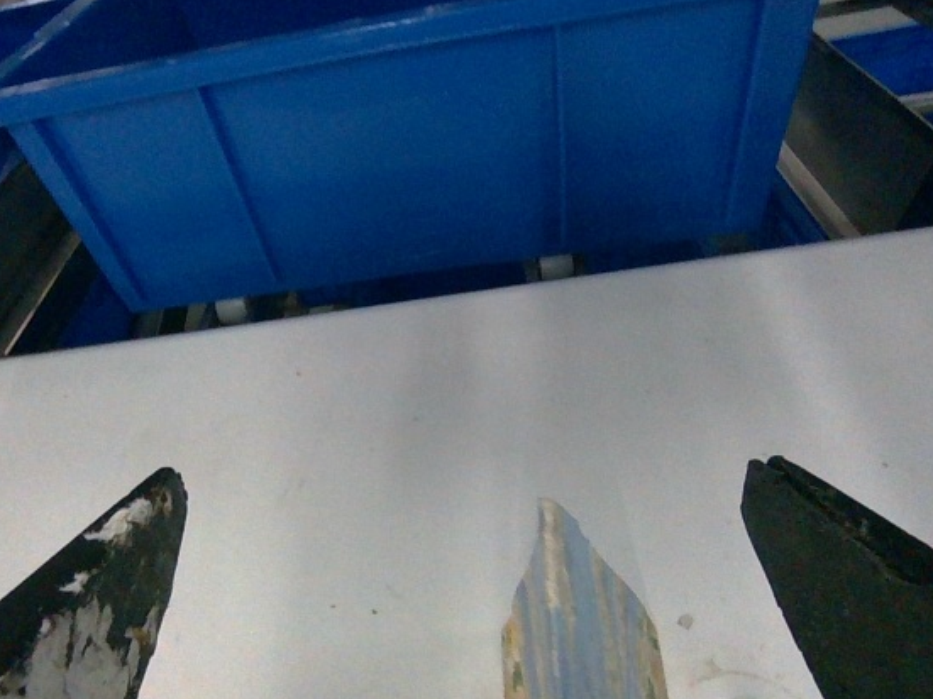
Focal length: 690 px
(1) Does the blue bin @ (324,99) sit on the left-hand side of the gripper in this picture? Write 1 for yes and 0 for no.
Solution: 1
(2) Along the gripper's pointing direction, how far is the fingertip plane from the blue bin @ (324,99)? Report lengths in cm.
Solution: About 30.6 centimeters along the axis.
